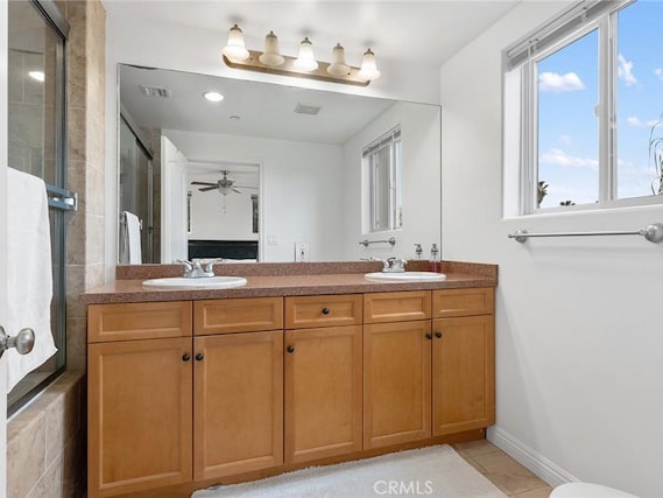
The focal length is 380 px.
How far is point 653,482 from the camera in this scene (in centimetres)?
132

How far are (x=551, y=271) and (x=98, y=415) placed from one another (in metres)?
1.98

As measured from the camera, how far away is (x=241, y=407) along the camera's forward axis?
1654mm

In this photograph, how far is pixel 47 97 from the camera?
1546 millimetres

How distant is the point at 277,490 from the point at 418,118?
2.24 m

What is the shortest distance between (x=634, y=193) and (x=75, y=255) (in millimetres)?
2280

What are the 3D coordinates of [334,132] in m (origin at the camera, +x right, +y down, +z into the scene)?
(0.02, -0.74, 2.42)

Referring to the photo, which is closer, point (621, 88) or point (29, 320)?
point (29, 320)

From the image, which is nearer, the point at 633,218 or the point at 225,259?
the point at 633,218

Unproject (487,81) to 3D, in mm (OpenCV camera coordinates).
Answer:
(866, -929, 2110)

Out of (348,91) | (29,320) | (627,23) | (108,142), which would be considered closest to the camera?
(29,320)

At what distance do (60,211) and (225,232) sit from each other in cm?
80

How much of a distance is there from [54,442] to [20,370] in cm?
39

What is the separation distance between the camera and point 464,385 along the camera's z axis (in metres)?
2.01

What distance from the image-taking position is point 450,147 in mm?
2438

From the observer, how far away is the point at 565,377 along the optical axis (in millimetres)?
1667

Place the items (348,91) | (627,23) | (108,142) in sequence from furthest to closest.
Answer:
(348,91) > (108,142) > (627,23)

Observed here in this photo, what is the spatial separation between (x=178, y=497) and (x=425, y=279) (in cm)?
149

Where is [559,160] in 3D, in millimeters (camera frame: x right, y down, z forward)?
(1092, -423, 1814)

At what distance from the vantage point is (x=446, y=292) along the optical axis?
197 cm

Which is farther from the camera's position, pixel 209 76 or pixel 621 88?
pixel 209 76

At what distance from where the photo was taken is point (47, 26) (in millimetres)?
1514

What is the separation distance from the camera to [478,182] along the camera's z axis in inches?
85.8
